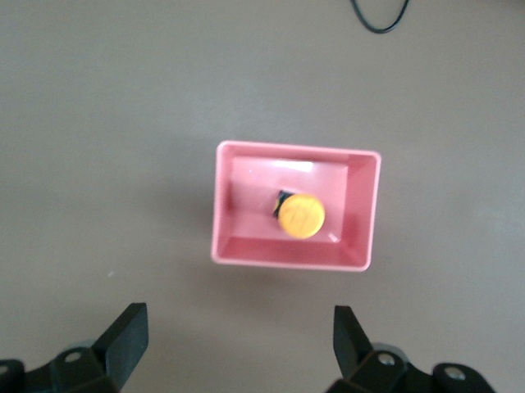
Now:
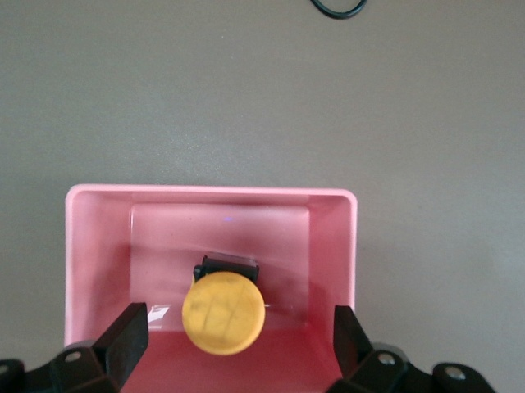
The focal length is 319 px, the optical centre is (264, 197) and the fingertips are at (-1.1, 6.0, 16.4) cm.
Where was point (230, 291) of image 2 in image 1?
[307, 203]
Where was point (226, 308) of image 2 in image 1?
[304, 212]
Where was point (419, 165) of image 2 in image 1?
[426, 140]
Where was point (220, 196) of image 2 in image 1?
[294, 152]
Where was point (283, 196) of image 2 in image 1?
[333, 154]
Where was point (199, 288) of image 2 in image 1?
[289, 201]
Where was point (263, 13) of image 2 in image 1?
[327, 28]
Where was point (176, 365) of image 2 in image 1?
[264, 252]
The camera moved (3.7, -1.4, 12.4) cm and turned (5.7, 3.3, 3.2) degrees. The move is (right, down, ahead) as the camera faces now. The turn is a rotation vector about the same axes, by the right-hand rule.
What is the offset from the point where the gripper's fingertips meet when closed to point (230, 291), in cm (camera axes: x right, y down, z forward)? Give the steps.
Same point in image 1: (307, 203)
Lens distortion: small
Without the rotation = (307, 203) rotated by (-5.7, -3.3, -3.2) degrees = (290, 233)
Parallax in x = 290 - 230 = 60 px
Pixels from centre = 290 - 264 = 26 px
Depth = (focal length · move right - pixels from centre · move ahead) / parallax = (319 · 3.7 - 26 · 12.4) / 60 = (1180.3 - 322.4) / 60 = 857.9 / 60 = 14.3 cm
Right of the camera = (x - centre x) · depth / focal length = (230 - 264) · 14.3 / 319 = -1.5 cm
Down from the camera = (y - centre y) · depth / focal length = (291 - 197) · 14.3 / 319 = 4.2 cm
From the fingertips = (right, down, depth) - fingertips = (-1.5, 4.2, 14.3) - (-1.1, 6.0, 16.4) = (-0.4, -1.8, -2.1) cm
Between the fingers? no
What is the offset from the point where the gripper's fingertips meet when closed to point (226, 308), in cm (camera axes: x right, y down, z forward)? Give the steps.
Same point in image 1: (304, 212)
Lens distortion: small
Without the rotation = (304, 212) rotated by (-5.7, -3.3, -3.2) degrees = (287, 242)
Parallax in y = 242 - 308 = -66 px
Pixels from centre = 242 - 197 = 45 px
Depth = (focal length · move down - pixels from centre · move ahead) / parallax = (319 · (-1.4) - 45 · 12.4) / (-66) = (-446.6 - 558) / (-66) = -1004.6 / (-66) = 15.2 cm
Right of the camera = (x - centre x) · depth / focal length = (226 - 264) · 15.2 / 319 = -1.8 cm
Down from the camera = (y - centre y) · depth / focal length = (308 - 197) · 15.2 / 319 = 5.3 cm
From the fingertips = (right, down, depth) - fingertips = (-1.8, 5.3, 15.2) - (-1.1, 6.0, 16.4) = (-0.7, -0.7, -1.2) cm
Between the fingers? yes
